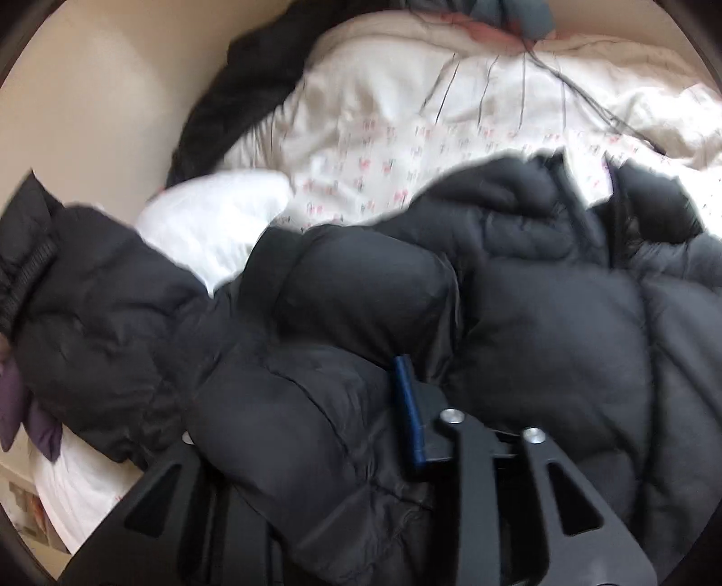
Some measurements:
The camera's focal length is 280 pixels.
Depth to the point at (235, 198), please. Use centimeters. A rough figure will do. Depth: 31 cm.
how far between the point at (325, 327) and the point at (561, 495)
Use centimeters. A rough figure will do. Close to 12 cm.
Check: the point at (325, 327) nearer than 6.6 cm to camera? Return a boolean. false
